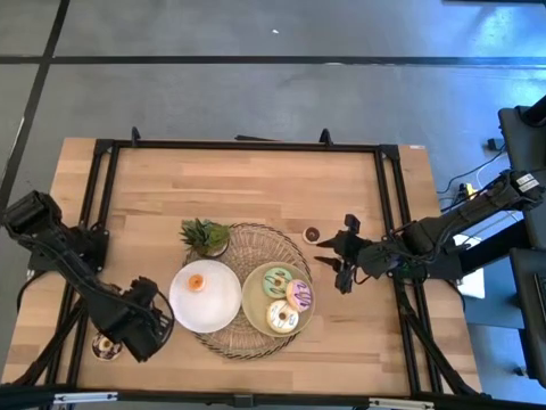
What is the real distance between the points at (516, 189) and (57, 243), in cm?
92.3
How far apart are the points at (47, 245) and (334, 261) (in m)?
0.60
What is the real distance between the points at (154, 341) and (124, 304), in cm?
11.3
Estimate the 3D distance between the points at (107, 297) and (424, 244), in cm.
63.5
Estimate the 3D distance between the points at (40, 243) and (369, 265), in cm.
62.1
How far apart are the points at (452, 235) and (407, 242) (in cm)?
18.6
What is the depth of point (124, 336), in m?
0.73
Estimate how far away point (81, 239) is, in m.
0.90
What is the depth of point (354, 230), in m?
0.87
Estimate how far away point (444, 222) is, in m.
0.74
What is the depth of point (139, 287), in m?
0.85
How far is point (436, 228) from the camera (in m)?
0.74
